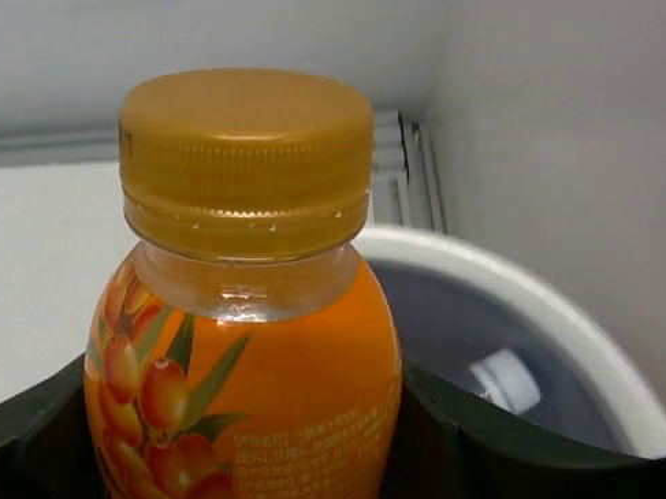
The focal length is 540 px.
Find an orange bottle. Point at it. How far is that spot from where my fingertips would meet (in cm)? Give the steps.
Where the fingertips would meet: at (244, 346), depth ≈ 14.9 cm
Orange bottle: at (242, 378), depth ≈ 8.3 cm
Ahead = object depth - fingertip depth = 8.3 - 14.9 = -6.6 cm
Right of the fingertips ≈ 0.1 cm
Down from the fingertips ≈ -0.5 cm
Straight-line distance = √(ahead² + right² + down²) = √((-6.6)² + 0.1² + (-0.5)²) = 6.6 cm
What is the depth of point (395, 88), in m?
0.580
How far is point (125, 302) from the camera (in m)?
0.091
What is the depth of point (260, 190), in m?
0.074
